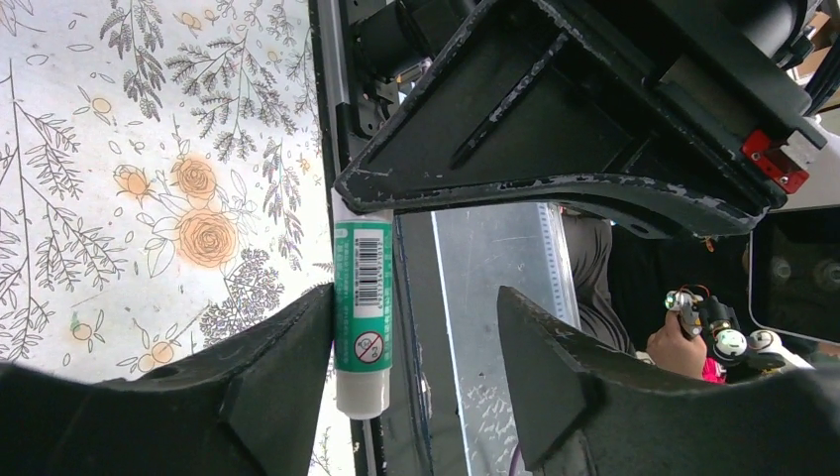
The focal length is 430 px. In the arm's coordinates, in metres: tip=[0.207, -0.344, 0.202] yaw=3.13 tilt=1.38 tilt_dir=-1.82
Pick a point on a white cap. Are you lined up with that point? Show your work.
White cap: at (363, 387)
Where the gripper would land, going straight down: (182, 347)
Gap right in the picture ≈ -0.013 m, after correcting for the viewing angle (in raw pixels, the point is right of the landing spot)
Gap up in the picture ≈ -0.030 m
Picture right, in the arm's axes = (cos(yaw), sin(yaw)) = (cos(3.13), sin(3.13)) = (-1.000, 0.012)
Picture up, in the arm's axes = (-sin(yaw), cos(yaw)) = (-0.012, -1.000)
Move = gap right × picture right + gap up × picture up = -0.013 × (-1.000, 0.012) + (-0.030) × (-0.012, -1.000) = (0.013, 0.030) m
New position = tip + move = (0.207, -0.344) + (0.013, 0.030) = (0.220, -0.314) m
Distance to move = √(0.013² + 0.030²) = 0.033 m
Lined up (within 0.02 m)? 0.033 ≥ 0.02, so no
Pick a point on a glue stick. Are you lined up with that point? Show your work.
Glue stick: at (363, 255)
Where the gripper would land, going straight down: (182, 347)
Gap right in the picture ≈ -0.025 m, after correcting for the viewing angle (in raw pixels, the point is right of the landing spot)
Gap up in the picture ≈ 0.008 m
Picture right, in the arm's axes = (cos(yaw), sin(yaw)) = (cos(3.13), sin(3.13)) = (-1.000, 0.012)
Picture up, in the arm's axes = (-sin(yaw), cos(yaw)) = (-0.012, -1.000)
Move = gap right × picture right + gap up × picture up = -0.025 × (-1.000, 0.012) + 0.008 × (-0.012, -1.000) = (0.025, -0.008) m
New position = tip + move = (0.207, -0.344) + (0.025, -0.008) = (0.232, -0.352) m
Distance to move = √(0.025² + (-0.008)²) = 0.026 m
Lined up (within 0.02 m)? 0.026 ≥ 0.02, so no
